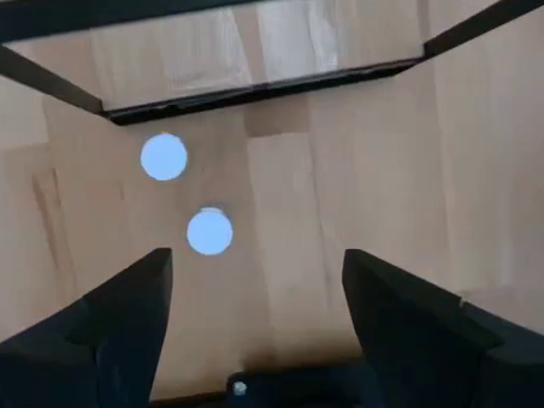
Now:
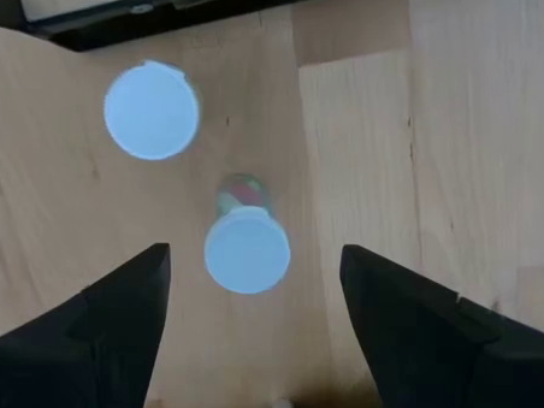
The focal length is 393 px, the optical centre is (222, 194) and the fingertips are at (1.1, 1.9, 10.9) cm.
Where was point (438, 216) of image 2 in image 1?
[333, 227]
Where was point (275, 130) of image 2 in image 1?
[232, 174]
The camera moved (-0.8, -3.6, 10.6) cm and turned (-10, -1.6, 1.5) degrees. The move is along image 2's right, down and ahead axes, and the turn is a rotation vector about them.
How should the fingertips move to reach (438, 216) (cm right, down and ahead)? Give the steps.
In image 1: (333, 227)
Lens distortion: small
Without the rotation = (333, 227) rotated by (10, 1.6, -1.5) degrees = (345, 155)
Parallax in x = 345 - 438 = -93 px
Pixels from centre = 345 - 222 = 123 px
Depth = (focal length · move right - pixels from centre · move ahead) / parallax = (393 · (-0.8) - 123 · 10.6) / (-93) = (-314.4 - 1303.8) / (-93) = -1618.2 / (-93) = 17.4 cm
Right of the camera = (x - centre x) · depth / focal length = (438 - 222) · 17.4 / 393 = 9.6 cm
Down from the camera = (y - centre y) · depth / focal length = (216 - 194) · 17.4 / 393 = 1.0 cm
From the fingertips = (right, down, depth) - fingertips = (9.6, 1.0, 17.4) - (1.1, 1.9, 10.9) = (8.5, -0.9, 6.5) cm
Between the fingers? no
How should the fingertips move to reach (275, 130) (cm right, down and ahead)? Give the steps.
In image 1: (232, 174)
Lens distortion: small
Without the rotation = (232, 174) rotated by (10, 1.6, -1.5) degrees = (242, 103)
Parallax in x = 242 - 275 = -33 px
Pixels from centre = 242 - 222 = 20 px
Depth = (focal length · move right - pixels from centre · move ahead) / parallax = (393 · (-0.8) - 20 · 10.6) / (-33) = (-314.4 - 212) / (-33) = -526.4 / (-33) = 16.0 cm
Right of the camera = (x - centre x) · depth / focal length = (275 - 222) · 16.0 / 393 = 2.2 cm
Down from the camera = (y - centre y) · depth / focal length = (130 - 194) · 16.0 / 393 = -2.6 cm
From the fingertips = (right, down, depth) - fingertips = (2.2, -2.6, 16.0) - (1.1, 1.9, 10.9) = (1.1, -4.5, 5.1) cm
Between the fingers? no
